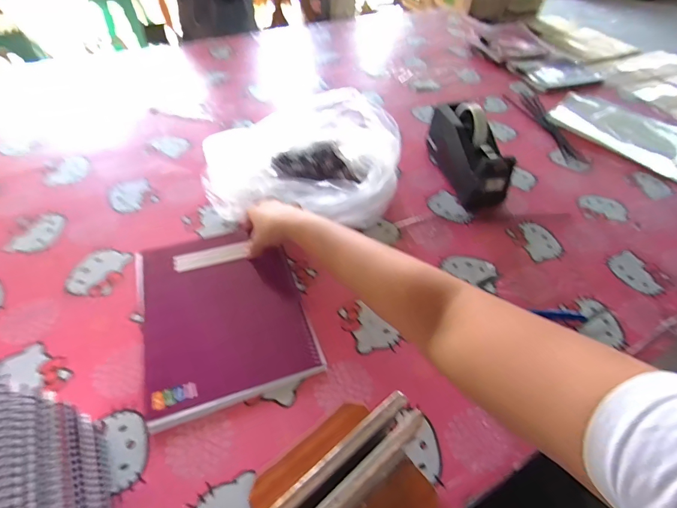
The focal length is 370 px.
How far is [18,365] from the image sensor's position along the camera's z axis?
0.426m

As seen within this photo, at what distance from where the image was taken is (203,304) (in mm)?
489

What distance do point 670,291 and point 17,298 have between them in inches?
36.07

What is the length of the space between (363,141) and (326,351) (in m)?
0.392

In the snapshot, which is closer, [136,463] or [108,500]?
[108,500]

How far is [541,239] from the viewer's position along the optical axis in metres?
0.606

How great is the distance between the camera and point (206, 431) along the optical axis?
1.292ft

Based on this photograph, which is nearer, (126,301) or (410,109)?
(126,301)

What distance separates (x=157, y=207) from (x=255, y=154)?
7.67 inches

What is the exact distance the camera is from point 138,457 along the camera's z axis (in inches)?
14.76

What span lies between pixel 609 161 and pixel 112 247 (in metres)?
0.923

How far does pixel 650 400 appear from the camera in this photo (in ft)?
0.629

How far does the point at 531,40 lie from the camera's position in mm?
1205

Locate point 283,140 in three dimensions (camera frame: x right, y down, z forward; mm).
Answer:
(-106, -219, 706)

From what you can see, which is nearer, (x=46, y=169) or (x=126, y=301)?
(x=126, y=301)

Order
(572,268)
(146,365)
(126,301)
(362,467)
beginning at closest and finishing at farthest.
(362,467), (146,365), (126,301), (572,268)

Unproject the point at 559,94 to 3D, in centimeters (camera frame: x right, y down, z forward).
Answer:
(53.0, -38.2, 88.1)

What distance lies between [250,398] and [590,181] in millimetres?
733

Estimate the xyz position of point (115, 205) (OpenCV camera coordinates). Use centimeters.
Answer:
(-36.6, -7.9, 60.2)

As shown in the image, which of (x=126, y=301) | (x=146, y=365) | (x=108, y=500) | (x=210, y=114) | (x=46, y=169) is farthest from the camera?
(x=210, y=114)

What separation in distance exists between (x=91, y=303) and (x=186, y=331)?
0.142 metres

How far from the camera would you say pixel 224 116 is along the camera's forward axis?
31.14 inches

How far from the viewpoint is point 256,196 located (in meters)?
0.563
